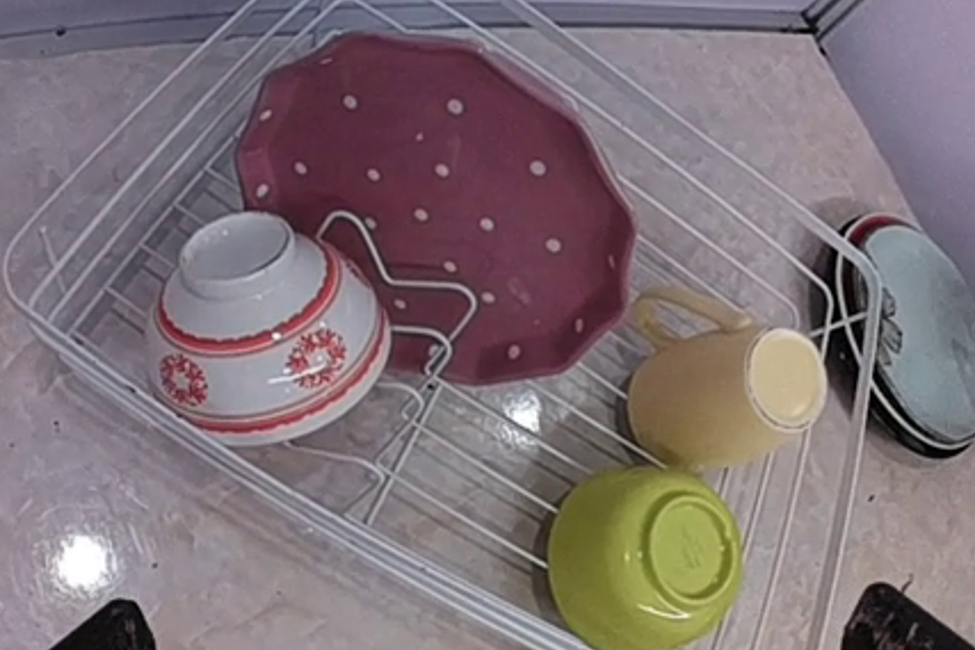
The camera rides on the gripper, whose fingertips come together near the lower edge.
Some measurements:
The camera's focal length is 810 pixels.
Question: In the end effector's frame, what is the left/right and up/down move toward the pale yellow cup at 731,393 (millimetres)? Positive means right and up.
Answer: [124, -152]

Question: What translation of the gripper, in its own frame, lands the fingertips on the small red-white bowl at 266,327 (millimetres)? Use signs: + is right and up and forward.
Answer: [-86, -73, 196]

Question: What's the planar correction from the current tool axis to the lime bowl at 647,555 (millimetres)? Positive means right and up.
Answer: [77, -209]

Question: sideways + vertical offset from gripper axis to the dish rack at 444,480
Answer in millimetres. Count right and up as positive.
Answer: [-24, -212]

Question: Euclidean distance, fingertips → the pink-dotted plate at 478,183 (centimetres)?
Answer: 27.3

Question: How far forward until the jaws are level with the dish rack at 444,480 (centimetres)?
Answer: 26.4

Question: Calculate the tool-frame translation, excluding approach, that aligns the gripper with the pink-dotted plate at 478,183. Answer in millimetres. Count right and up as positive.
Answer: [-4, -44]

